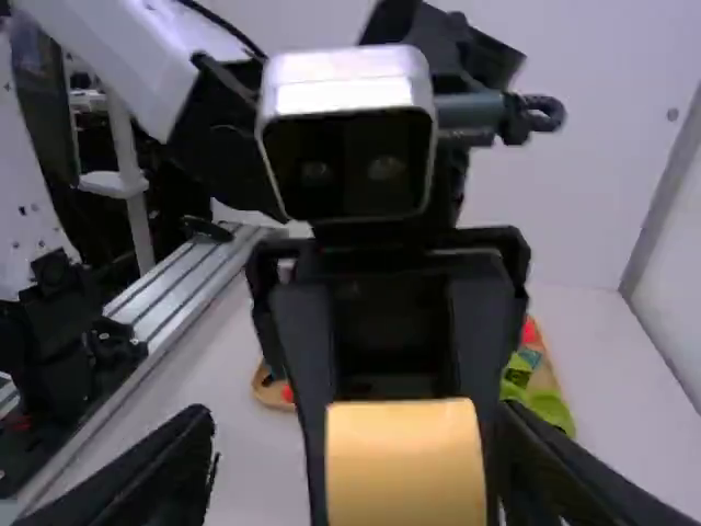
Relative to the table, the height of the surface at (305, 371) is 12.2 inches.
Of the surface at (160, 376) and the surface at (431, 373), the surface at (431, 373) is higher.
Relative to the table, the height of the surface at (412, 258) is 12.9 inches.
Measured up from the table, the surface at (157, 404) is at 0.0 inches.
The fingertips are 12.5 inches off the table.
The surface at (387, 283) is 12.7 inches above the table.
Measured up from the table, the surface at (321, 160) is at 14.4 inches.
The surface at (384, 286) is 12.6 inches above the table.
